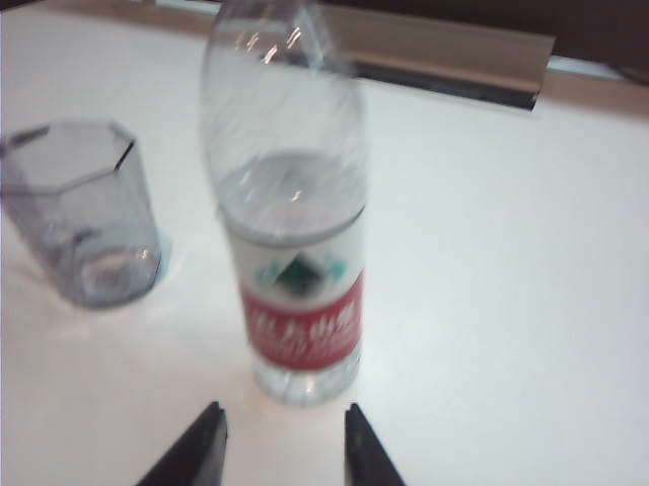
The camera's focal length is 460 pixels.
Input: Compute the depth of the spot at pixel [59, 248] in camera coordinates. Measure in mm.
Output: 255 millimetres.
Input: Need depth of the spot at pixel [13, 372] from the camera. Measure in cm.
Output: 26.5 centimetres.
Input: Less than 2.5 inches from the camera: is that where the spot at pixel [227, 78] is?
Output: No.
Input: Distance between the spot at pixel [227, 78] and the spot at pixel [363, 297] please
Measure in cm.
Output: 19.2 centimetres.
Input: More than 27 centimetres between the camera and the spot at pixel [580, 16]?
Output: Yes.
